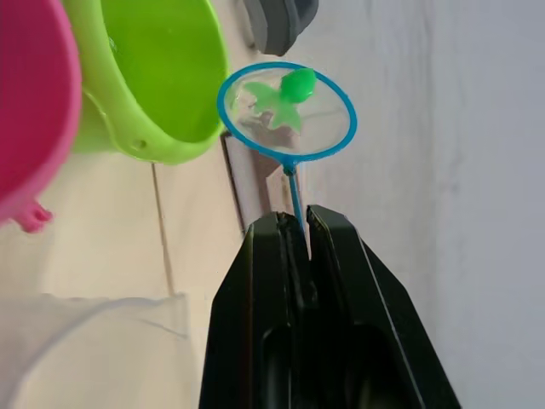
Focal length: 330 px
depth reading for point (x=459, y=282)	608mm
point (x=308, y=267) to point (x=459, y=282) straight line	650mm
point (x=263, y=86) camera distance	175mm
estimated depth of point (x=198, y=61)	219mm
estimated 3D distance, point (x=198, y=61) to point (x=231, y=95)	67mm
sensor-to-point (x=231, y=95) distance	170mm
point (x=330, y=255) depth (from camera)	68mm
